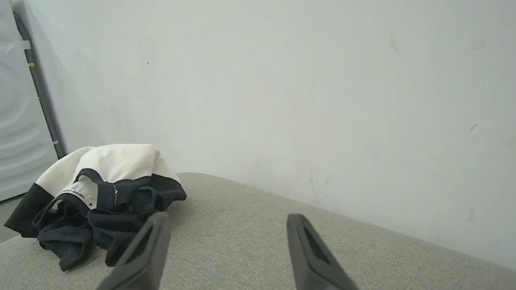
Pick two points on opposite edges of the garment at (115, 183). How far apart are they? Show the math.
Physical span: about 19.6 cm
Edges: (46, 249), (155, 147)
Span in the image = sqrt((155 - 46)^2 + (249 - 147)^2) = 149 px
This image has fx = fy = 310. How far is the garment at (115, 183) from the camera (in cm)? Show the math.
Depth = focal length * physical span / span in the image = 310 * 19.6 / 149 = 40.8 cm
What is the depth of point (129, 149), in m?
0.451
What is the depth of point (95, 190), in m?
0.415
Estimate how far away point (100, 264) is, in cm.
36.0
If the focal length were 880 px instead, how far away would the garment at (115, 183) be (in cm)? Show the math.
Depth = focal length * physical span / span in the image = 880 * 19.6 / 149 = 115.8 cm
